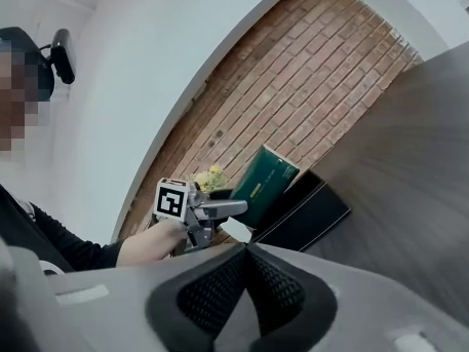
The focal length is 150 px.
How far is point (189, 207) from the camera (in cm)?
27.8
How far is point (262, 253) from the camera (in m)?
0.088
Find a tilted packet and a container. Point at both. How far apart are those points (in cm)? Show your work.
Tilted packet: at (264, 180), depth ≈ 28.3 cm
Container: at (302, 213), depth ≈ 27.8 cm
Difference in the image plane ≈ 9.7 cm
Depth difference = 28.3 - 27.8 = 0.5 cm
Distance = √(difference in the image plane² + depth difference²) = √(9.7² + 0.5²) = 9.7 cm
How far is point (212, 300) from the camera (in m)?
0.067
